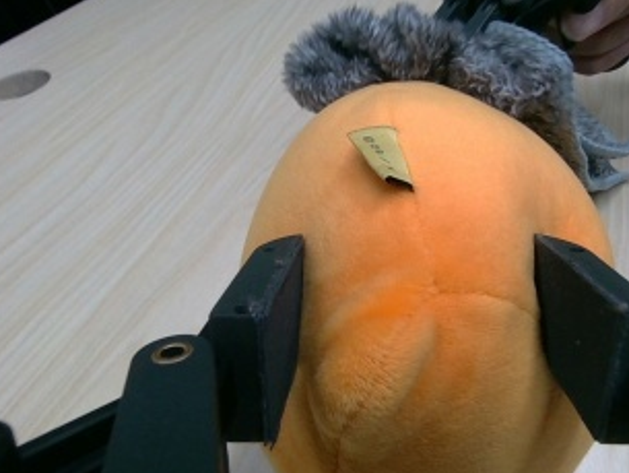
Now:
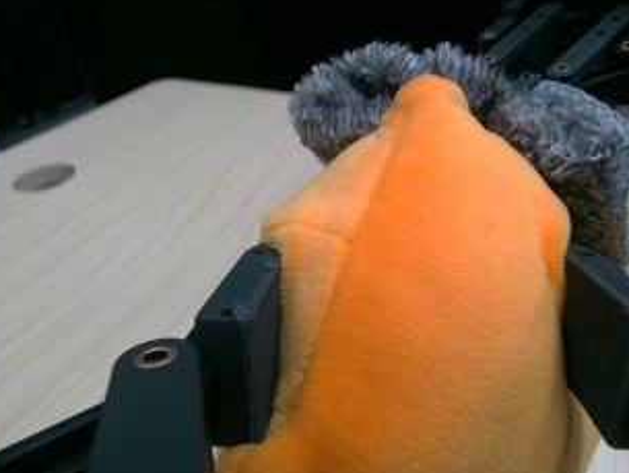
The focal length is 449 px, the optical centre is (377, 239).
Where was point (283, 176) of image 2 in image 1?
[277, 64]
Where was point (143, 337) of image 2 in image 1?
[151, 228]
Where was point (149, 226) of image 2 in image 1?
[140, 123]
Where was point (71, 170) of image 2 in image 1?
[45, 75]
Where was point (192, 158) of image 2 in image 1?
[176, 53]
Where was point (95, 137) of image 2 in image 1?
[67, 40]
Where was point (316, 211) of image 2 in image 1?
moved
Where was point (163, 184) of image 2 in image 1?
[149, 82]
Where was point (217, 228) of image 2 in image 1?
[213, 119]
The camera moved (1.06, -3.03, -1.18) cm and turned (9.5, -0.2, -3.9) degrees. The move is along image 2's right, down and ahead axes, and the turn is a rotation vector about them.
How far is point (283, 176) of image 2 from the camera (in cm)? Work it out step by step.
In image 1: (277, 64)
Lens distortion: small
With the camera's turn undone = (277, 64) rotated by (-9.5, 0.2, 3.9) degrees = (293, 139)
Disparity in y = 139 - 176 = -37 px
Pixels from centre = 139 - 239 = -100 px
Depth = (focal length · move down - pixels from centre · move ahead) / disparity = (449 · (-3.03) - (-100) · (-1.18)) / (-37) = (-1360.47 - 118) / (-37) = -1478.47 / (-37) = 40.0 cm
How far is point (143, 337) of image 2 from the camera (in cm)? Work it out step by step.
In image 1: (151, 228)
Lens distortion: small
With the camera's turn undone = (151, 228) rotated by (-9.5, 0.2, 3.9) degrees = (150, 287)
Disparity in y = 287 - 337 = -50 px
Pixels from centre = 287 - 239 = 48 px
Depth = (focal length · move down - pixels from centre · move ahead) / disparity = (449 · (-3.03) - 48 · (-1.18)) / (-50) = (-1360.47 - (-56.64)) / (-50) = -1303.83 / (-50) = 26.1 cm
